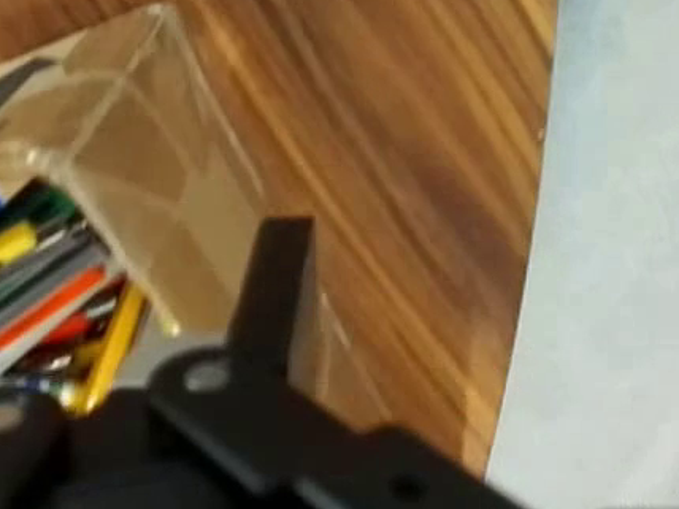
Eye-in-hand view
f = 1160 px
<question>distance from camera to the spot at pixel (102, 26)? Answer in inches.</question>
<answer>It's roughly 11.8in from the lens.</answer>
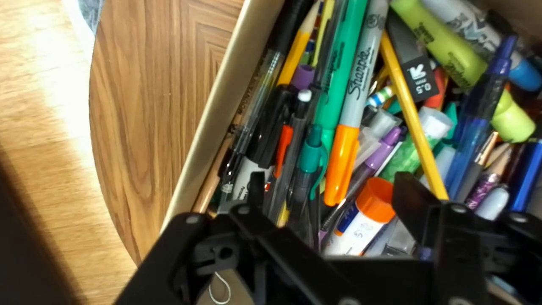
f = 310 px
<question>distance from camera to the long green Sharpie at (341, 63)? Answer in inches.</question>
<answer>It's roughly 6.7in from the lens.</answer>
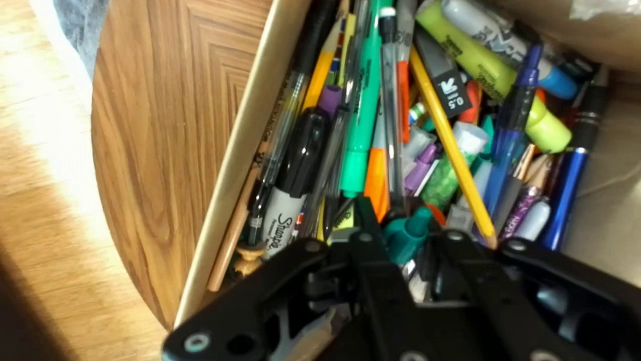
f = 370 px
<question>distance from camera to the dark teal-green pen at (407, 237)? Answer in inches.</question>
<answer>It's roughly 5.7in from the lens.</answer>
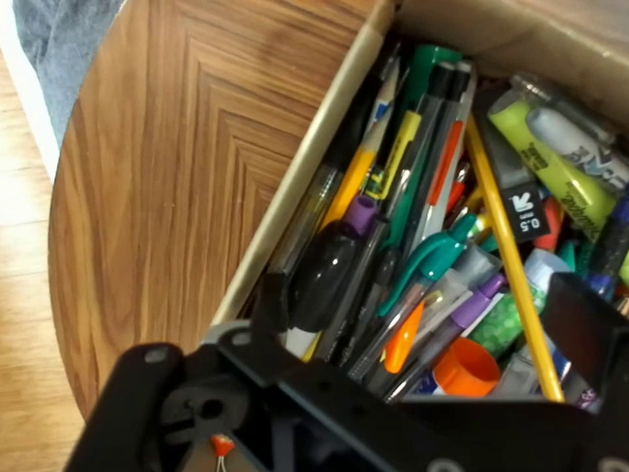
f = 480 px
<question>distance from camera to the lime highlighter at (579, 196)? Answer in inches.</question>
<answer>It's roughly 7.6in from the lens.</answer>
